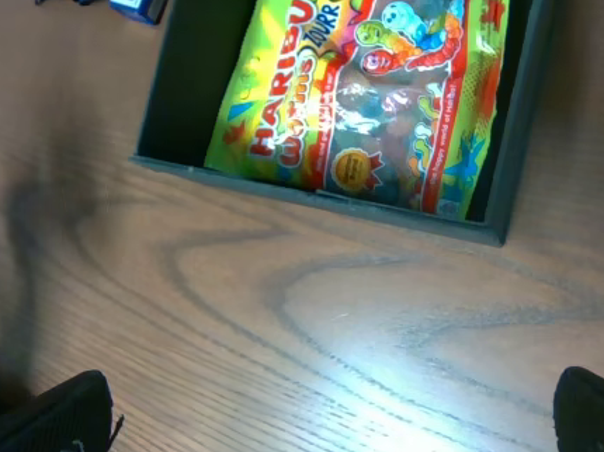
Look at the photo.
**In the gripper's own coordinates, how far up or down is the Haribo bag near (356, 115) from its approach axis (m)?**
up: 0.025 m

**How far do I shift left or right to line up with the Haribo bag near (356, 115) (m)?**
right: 0.016 m

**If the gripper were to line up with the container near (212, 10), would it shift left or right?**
left

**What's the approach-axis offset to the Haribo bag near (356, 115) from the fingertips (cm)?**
around 20.1 cm

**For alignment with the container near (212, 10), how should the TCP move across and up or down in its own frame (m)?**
left: 0.074 m, then up: 0.083 m

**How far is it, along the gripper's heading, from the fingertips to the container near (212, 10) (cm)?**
around 25.0 cm

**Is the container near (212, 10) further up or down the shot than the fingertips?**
up

